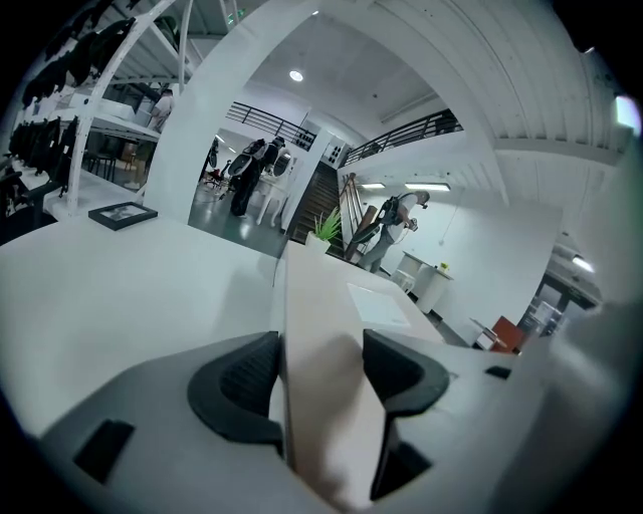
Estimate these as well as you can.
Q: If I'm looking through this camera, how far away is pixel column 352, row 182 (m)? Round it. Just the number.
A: 4.51
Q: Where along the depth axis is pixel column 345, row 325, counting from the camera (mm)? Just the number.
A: 111
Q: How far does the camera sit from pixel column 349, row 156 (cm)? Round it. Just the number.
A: 603
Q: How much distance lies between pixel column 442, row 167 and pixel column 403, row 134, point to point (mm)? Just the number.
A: 1722
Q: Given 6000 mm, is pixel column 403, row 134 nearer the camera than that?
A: yes
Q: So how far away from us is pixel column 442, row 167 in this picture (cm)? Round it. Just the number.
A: 217
